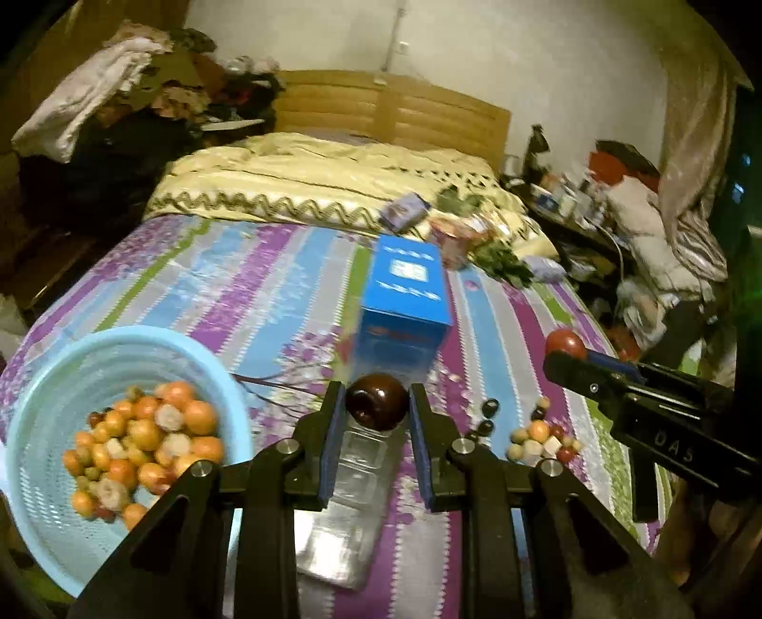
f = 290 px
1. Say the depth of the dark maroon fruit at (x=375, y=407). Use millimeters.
107 mm.
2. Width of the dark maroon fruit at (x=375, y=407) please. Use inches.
1.0 in.
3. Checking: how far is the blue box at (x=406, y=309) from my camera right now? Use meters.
0.262 m.
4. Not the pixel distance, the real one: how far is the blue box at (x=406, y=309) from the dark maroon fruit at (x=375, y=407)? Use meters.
0.162 m.
